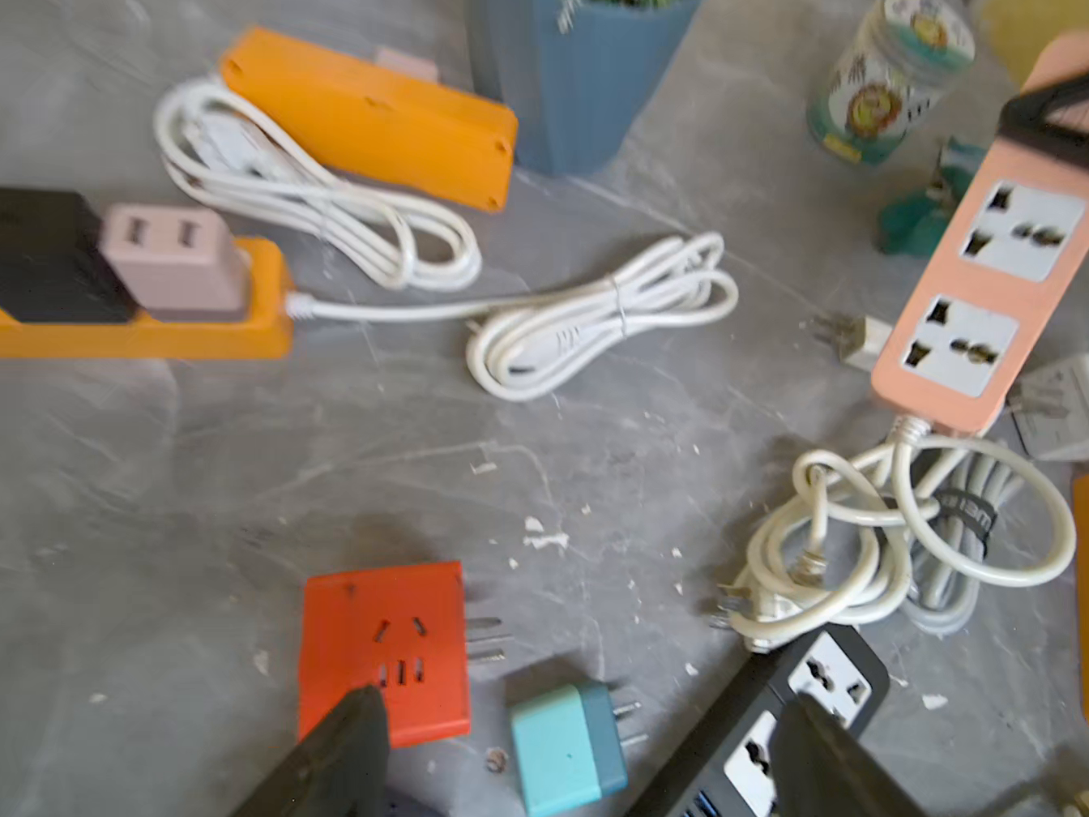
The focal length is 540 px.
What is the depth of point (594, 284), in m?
0.319
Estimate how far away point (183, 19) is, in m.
0.350
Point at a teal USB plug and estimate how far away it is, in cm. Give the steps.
Location: (569, 741)
Edges: (514, 761), (620, 738)
Apparent size = √((620 − 514)² + (761 − 738)²) = 108 px
True size ≈ 4.6 cm
Distance from the camera = focal length × true size ÷ apparent size = 540 × 4.6 ÷ 108 = 23.0 cm
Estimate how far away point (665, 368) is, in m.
0.342
